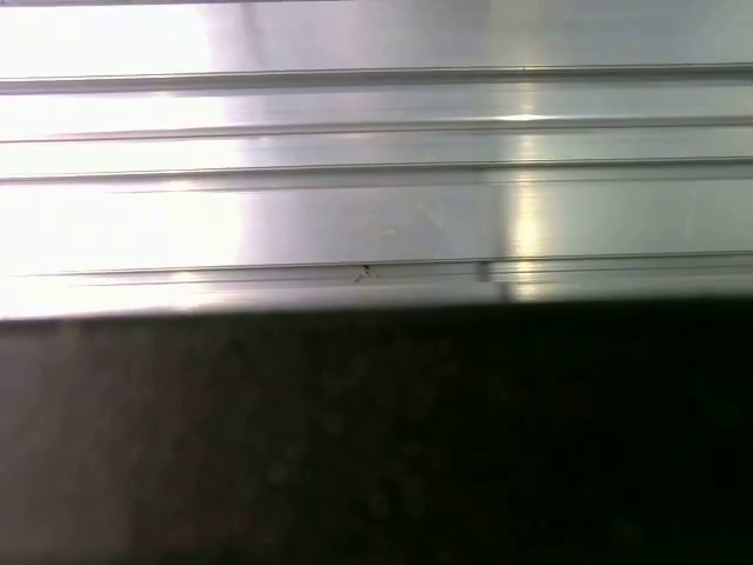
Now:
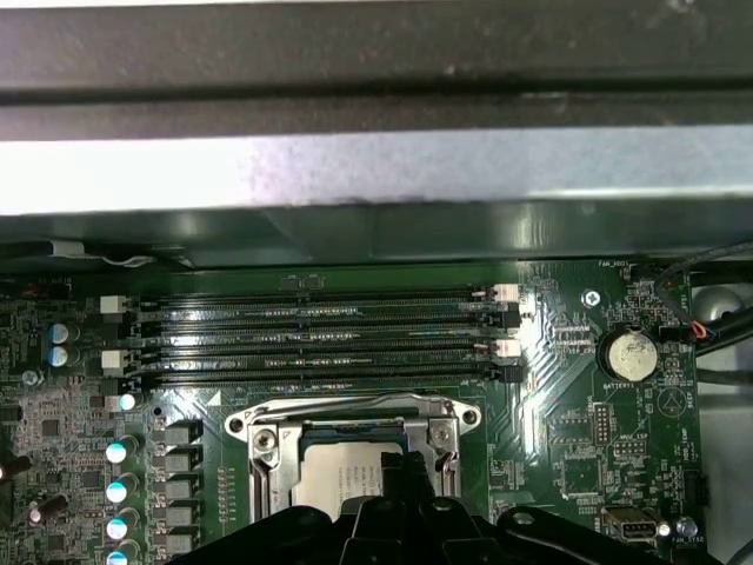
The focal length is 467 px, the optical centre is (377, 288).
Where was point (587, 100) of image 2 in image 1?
out of view
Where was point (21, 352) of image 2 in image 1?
out of view
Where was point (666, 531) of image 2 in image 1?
out of view
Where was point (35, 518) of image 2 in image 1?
out of view
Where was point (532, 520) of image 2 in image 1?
on the gripper
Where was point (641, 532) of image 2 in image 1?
out of view
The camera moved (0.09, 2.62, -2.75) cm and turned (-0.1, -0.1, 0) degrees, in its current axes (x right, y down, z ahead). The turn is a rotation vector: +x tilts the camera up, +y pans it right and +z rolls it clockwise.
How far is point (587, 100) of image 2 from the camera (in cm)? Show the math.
In image 1: out of view, so can't triangulate
Depth by eye ≈ 4.3 cm
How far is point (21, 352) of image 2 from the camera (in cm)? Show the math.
In image 1: out of view, so can't triangulate
Depth by eye ≈ 18.7 cm
